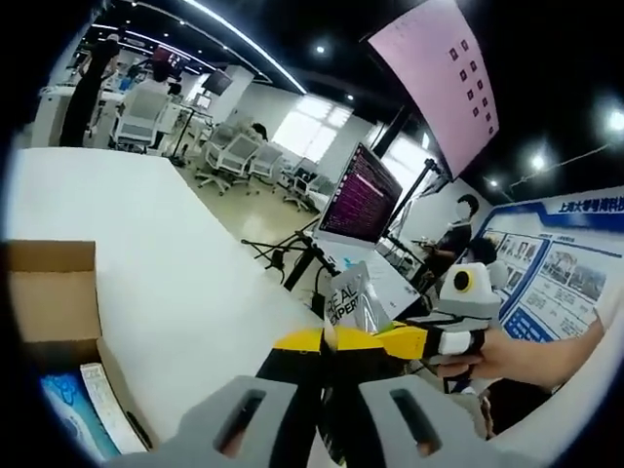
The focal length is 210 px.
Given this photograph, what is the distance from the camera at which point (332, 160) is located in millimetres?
4481

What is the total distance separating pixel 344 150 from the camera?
441.4 centimetres

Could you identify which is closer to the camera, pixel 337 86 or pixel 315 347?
pixel 315 347

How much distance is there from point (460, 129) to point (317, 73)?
4269mm

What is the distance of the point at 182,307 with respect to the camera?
0.235 metres

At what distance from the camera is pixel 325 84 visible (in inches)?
145.74

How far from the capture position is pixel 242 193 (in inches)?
119.01

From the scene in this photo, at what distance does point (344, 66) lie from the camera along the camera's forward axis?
2.714 metres

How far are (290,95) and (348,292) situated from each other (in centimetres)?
590.1

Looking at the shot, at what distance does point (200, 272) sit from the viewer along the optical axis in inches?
12.53

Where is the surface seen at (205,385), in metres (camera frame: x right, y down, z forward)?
(-0.138, 0.172, 0.161)

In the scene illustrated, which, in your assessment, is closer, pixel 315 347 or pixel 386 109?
pixel 315 347

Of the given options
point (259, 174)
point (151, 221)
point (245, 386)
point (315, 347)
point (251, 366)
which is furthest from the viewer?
point (259, 174)

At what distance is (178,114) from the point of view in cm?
327.1

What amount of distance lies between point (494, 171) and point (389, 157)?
2.309 meters

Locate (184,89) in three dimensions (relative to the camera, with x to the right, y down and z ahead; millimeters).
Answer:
(-3946, -4179, 3617)

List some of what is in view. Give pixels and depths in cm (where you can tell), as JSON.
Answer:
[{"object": "laptop", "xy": [357, 195], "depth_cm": 49.6}, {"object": "white table", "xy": [175, 253], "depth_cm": 31.0}, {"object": "blue pack", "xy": [66, 421]}, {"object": "large screen", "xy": [439, 68]}, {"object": "person", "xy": [454, 230], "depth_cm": 183.6}, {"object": "open cardboard shoe box", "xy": [49, 292]}]

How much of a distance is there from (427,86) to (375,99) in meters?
3.909
